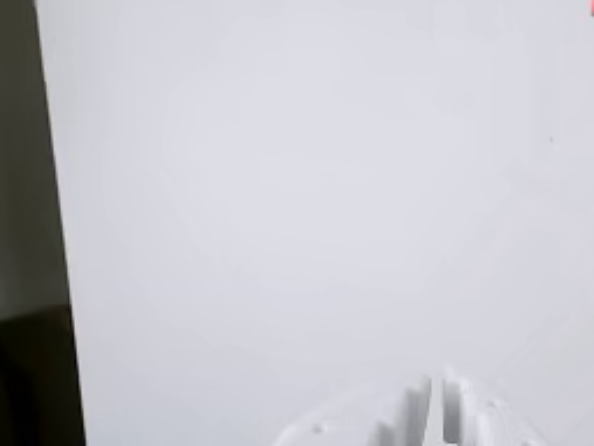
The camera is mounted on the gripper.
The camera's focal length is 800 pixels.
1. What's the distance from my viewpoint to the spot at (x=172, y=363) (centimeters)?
about 43.9 cm
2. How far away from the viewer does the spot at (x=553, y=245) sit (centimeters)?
about 23.4 cm
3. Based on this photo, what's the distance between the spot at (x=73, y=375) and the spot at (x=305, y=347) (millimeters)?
about 2432 mm
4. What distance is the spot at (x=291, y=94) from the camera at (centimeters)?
about 31.8 cm
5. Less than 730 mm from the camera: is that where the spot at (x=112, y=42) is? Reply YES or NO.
YES
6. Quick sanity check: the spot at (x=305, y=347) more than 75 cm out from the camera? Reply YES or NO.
NO
